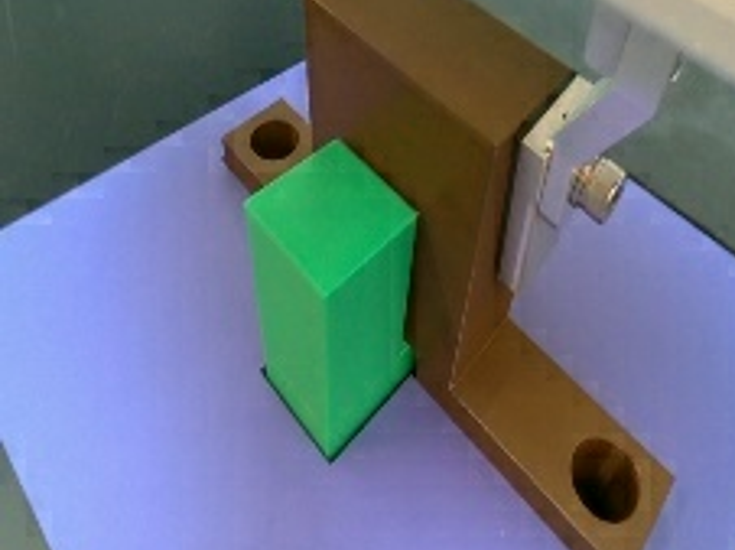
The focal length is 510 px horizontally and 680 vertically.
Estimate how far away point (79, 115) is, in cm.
25.2
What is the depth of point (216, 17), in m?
0.29
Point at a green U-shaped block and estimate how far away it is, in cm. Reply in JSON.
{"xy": [330, 242], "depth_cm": 11.7}
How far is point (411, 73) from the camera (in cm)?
11.0
